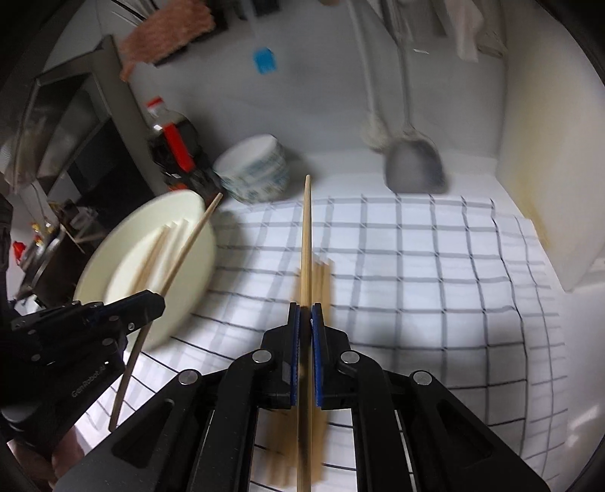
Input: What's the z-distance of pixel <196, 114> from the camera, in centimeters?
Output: 37.0 centimeters from the camera.
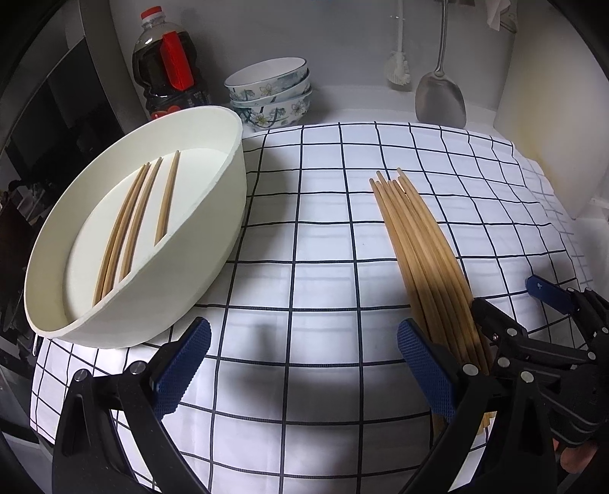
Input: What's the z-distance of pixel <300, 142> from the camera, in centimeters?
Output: 25.8 centimeters from the camera.
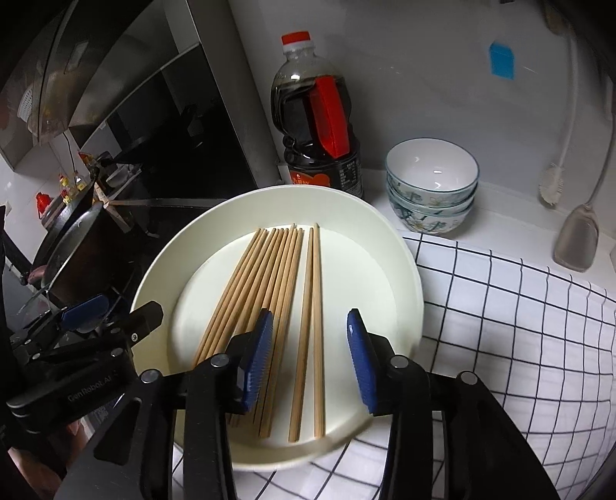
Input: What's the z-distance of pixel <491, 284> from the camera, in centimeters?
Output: 21.1 centimeters from the camera.
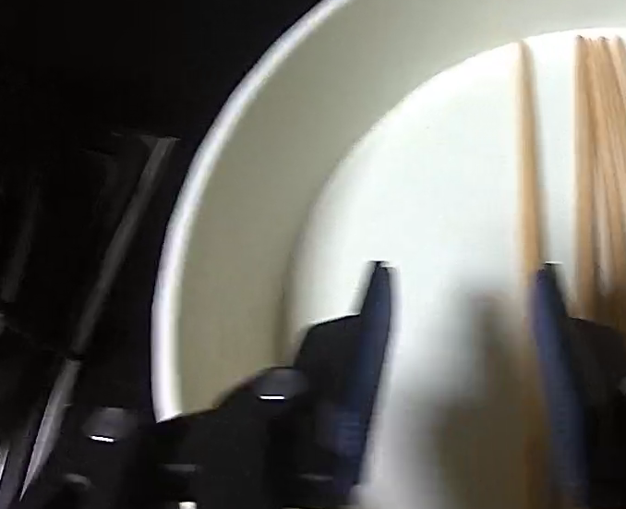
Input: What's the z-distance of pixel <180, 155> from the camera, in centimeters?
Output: 27.2 centimeters from the camera.
